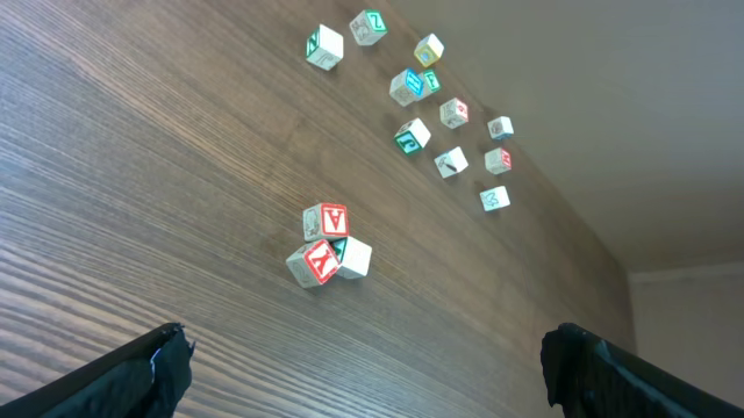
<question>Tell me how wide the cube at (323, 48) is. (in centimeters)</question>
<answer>~4.1 centimeters</answer>
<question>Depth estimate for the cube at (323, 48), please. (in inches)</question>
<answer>~15.4 inches</answer>
